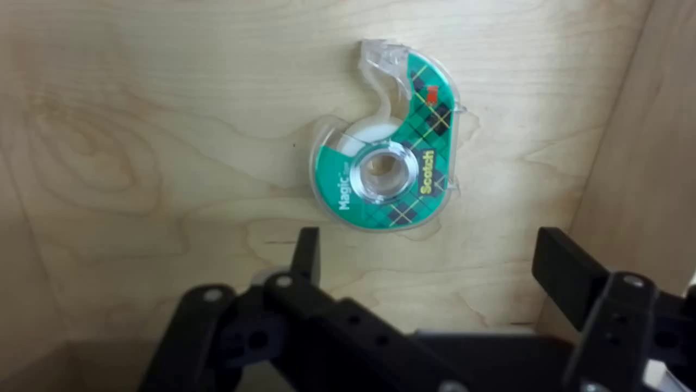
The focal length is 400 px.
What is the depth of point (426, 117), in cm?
20.2
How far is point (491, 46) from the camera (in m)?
0.20
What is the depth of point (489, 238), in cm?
24.8
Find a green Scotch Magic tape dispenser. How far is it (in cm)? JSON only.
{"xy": [383, 157], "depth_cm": 22.1}
